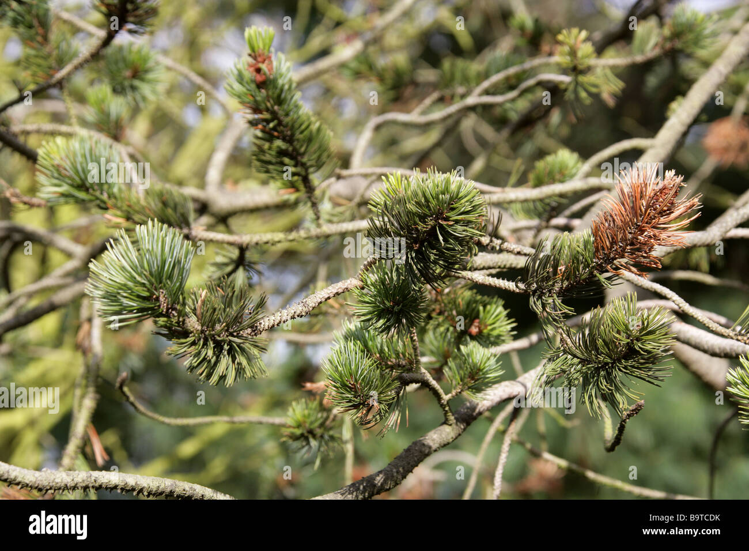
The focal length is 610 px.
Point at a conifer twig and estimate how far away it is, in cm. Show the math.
Position in the image: (191, 419)
Endpoints: (114, 386), (285, 425)
Size in the image = √((285 − 114)² + (425 − 386)²) = 175 px
True size ≈ 19.1 cm
Distance = focal length × true size / size in the image = 610 × 19.1 / 175 = 66.6 cm
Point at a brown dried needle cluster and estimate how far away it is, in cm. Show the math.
Position in the image: (641, 221)
Endpoints: (601, 271), (676, 176)
Size in the image = √((676 − 601)² + (271 − 176)²) = 121 px
True size ≈ 8.5 cm
Distance = focal length × true size / size in the image = 610 × 8.5 / 121 = 42.9 cm
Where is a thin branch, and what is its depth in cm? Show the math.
Position in the image: (432, 441)
Endpoints: (315, 498), (540, 369)
Size in the image = √((540 − 315)² + (498 − 369)²) = 259 px
True size ≈ 21.6 cm
Distance = focal length × true size / size in the image = 610 × 21.6 / 259 = 50.9 cm
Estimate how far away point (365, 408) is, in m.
0.460
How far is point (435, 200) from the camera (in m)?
0.418
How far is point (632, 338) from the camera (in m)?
0.431
